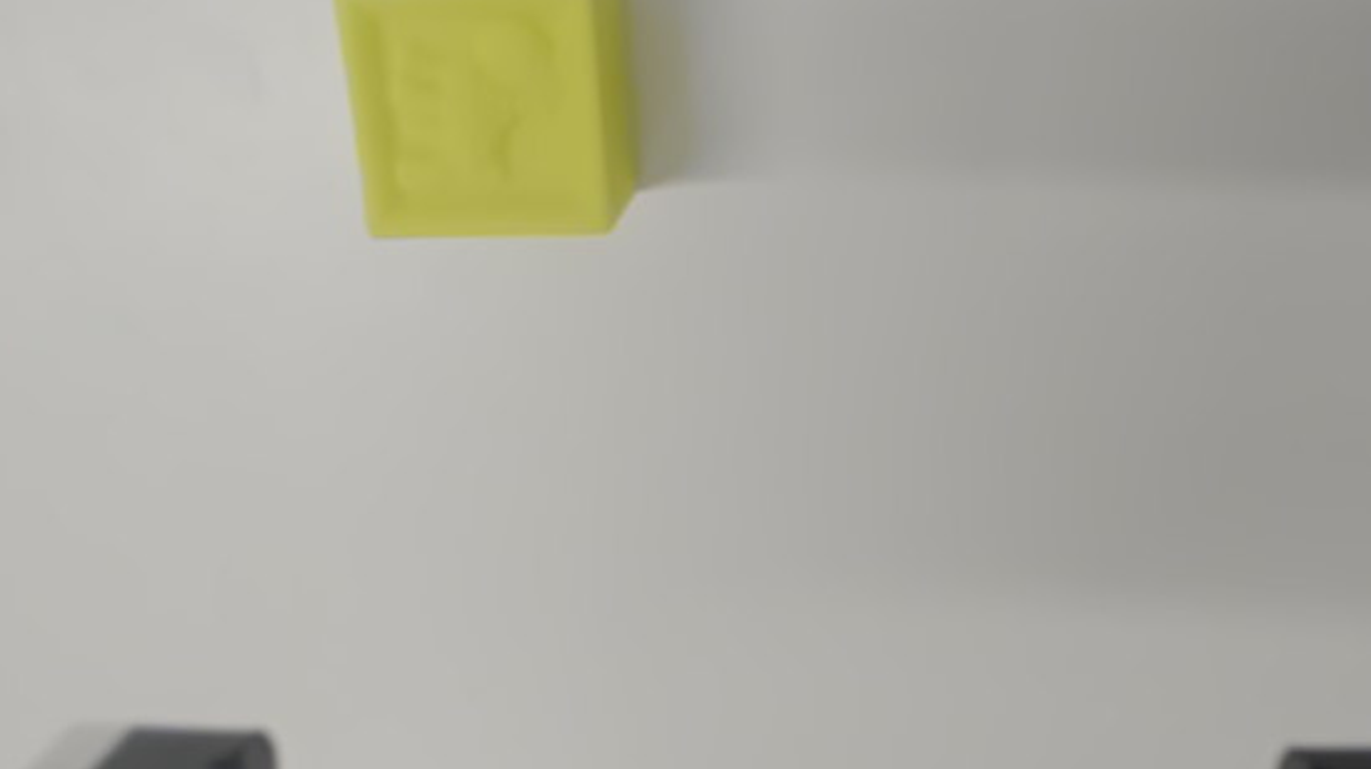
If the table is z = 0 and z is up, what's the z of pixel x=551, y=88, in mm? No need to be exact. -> Its height is 48 mm.
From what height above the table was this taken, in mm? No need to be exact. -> It's 327 mm up.
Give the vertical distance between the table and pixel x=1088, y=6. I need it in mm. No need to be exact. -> Its height is 0 mm.
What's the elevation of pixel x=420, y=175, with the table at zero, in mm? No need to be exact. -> Its height is 50 mm.
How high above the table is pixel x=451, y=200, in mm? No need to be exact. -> It's 50 mm up.
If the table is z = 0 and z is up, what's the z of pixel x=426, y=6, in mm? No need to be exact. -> It's 51 mm up.
